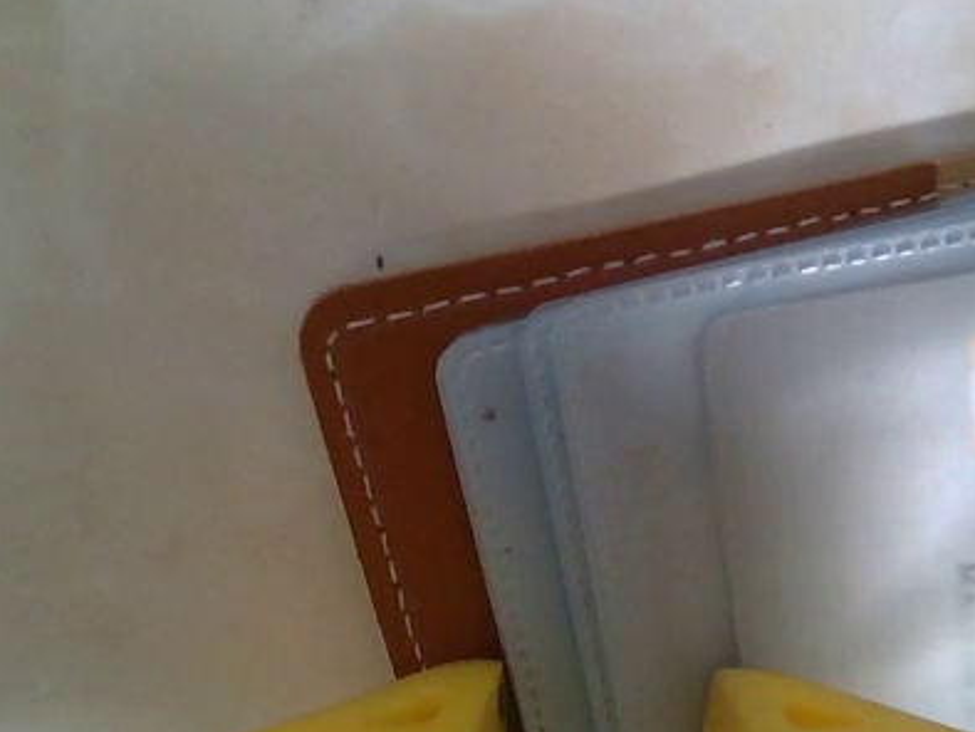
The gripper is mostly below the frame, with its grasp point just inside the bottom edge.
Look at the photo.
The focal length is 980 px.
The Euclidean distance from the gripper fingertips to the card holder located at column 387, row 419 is 4 centimetres.
